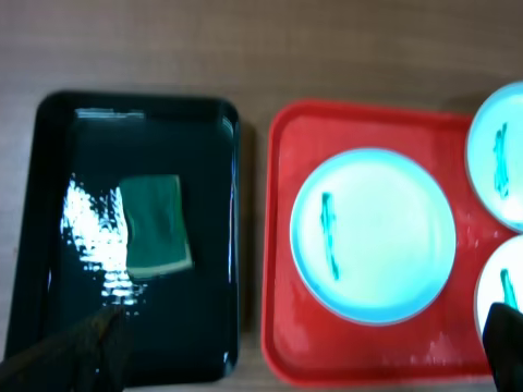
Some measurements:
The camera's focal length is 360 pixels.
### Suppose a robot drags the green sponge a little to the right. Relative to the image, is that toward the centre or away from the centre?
Toward the centre

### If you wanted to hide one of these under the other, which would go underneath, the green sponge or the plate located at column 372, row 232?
The green sponge

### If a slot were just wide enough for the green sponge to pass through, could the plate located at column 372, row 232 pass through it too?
No

